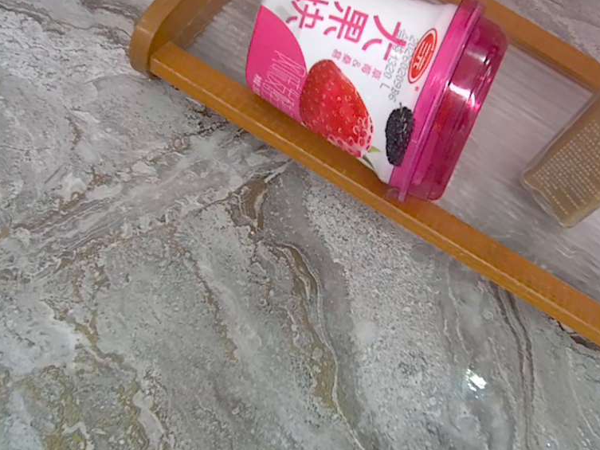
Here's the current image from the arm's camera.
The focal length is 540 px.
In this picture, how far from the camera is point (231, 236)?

28.6 centimetres

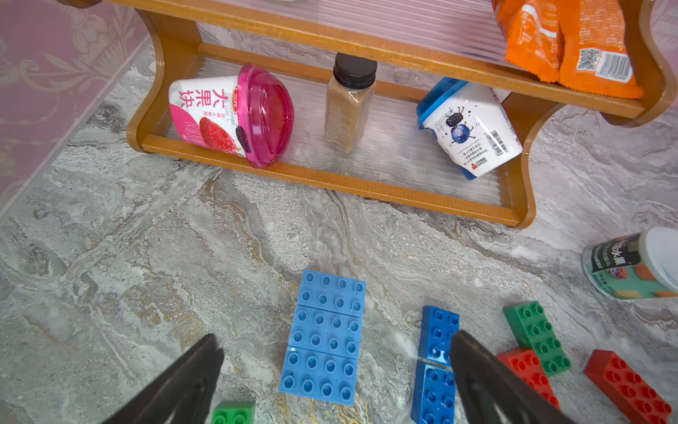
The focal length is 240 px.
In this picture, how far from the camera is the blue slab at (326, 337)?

21.3 centimetres

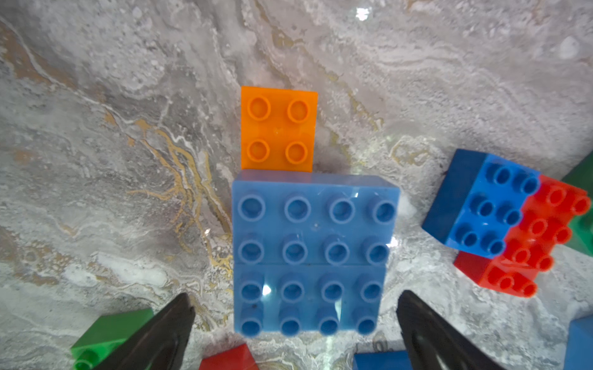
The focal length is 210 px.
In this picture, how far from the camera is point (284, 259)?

8.1 centimetres

